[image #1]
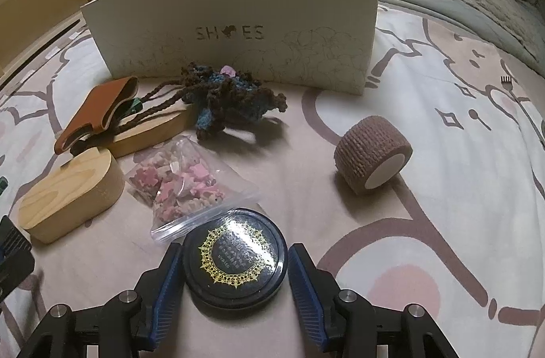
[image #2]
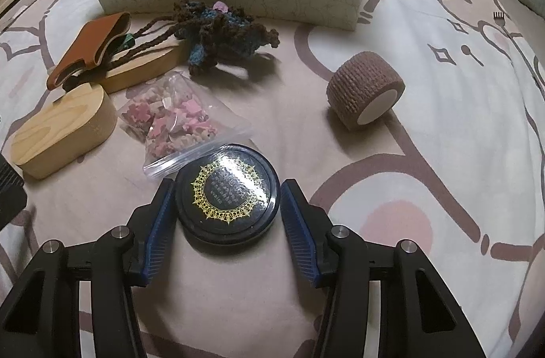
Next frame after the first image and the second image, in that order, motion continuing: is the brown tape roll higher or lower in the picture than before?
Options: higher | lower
higher
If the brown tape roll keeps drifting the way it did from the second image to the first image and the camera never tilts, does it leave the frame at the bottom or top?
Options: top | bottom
bottom
